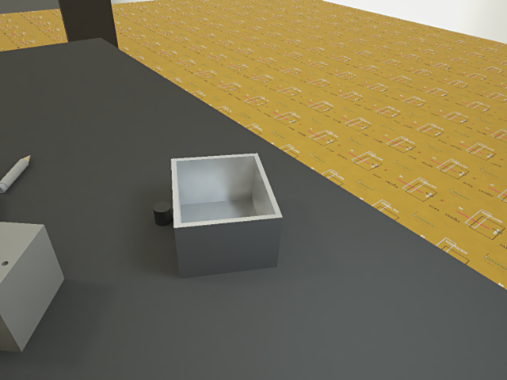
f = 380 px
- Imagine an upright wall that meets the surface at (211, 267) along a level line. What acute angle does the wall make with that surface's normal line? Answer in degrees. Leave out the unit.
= 90
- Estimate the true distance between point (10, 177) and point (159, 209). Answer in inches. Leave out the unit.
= 9
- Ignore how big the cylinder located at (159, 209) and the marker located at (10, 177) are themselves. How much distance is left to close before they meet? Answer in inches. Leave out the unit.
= 8
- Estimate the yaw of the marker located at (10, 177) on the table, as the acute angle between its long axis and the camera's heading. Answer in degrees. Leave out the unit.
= 2
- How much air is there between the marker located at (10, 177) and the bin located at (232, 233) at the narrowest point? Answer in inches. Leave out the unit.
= 9
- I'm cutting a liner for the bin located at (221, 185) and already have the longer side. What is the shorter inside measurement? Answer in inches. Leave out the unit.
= 4
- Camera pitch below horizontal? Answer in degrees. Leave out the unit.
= 36
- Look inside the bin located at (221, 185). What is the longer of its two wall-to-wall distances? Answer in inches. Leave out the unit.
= 4
